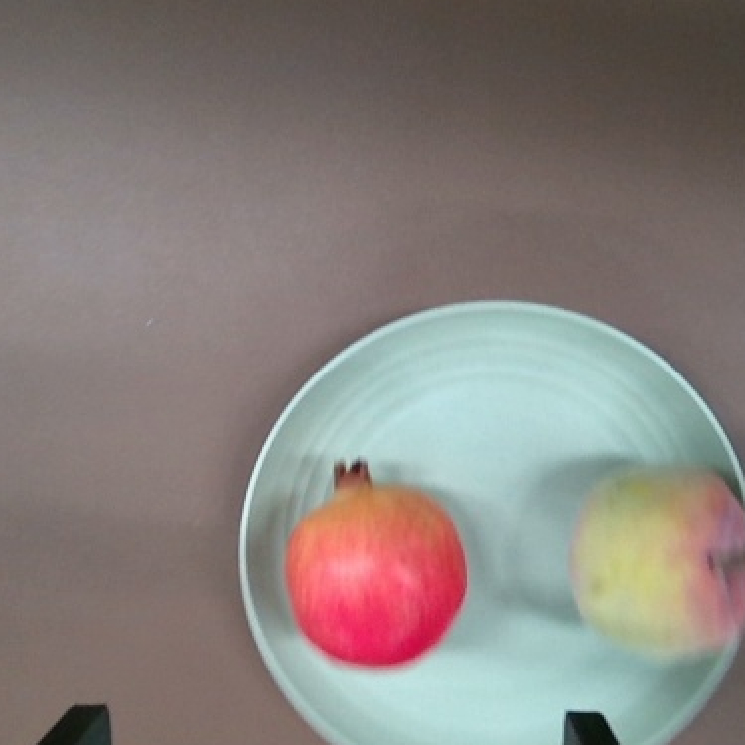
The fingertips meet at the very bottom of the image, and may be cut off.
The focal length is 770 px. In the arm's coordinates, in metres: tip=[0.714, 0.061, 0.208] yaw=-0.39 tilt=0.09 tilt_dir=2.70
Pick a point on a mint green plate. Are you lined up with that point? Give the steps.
Mint green plate: pixel (497, 406)
Spot straight below the gripper: (394, 559)
Error right in the picture ≈ 0.043 m
Error up in the picture ≈ 0.056 m
Picture right, in the arm's axes = (cos(yaw), sin(yaw)) = (cos(-0.39), sin(-0.39)) = (0.925, -0.380)
Picture up, in the arm's axes = (-sin(yaw), cos(yaw)) = (0.380, 0.925)
Move = error right × picture right + error up × picture up = 0.043 × (0.925, -0.380) + 0.056 × (0.380, 0.925) = (0.061, 0.035) m
New position = tip + move = (0.714, 0.061) + (0.061, 0.035) = (0.775, 0.096) m
Length of the move = √(0.061² + 0.035²) = 0.070 m
Lined up (within 0.02 m)? 0.070 ≥ 0.02, so no
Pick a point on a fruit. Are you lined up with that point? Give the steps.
Fruit: pixel (374, 569)
Spot straight below the gripper: (394, 559)
Error right in the picture ≈ -0.008 m
Error up in the picture ≈ -0.003 m
Picture right, in the arm's axes = (cos(yaw), sin(yaw)) = (cos(-0.39), sin(-0.39)) = (0.925, -0.380)
Picture up, in the arm's axes = (-sin(yaw), cos(yaw)) = (0.380, 0.925)
Move = error right × picture right + error up × picture up = -0.008 × (0.925, -0.380) + (-0.003) × (0.380, 0.925) = (-0.009, 0.000) m
New position = tip + move = (0.714, 0.061) + (-0.009, 0.000) = (0.705, 0.061) m
Length of the move = √((-0.009)² + 0.000²) = 0.009 m
Lined up (within 0.02 m)? 0.009 < 0.02, so yes
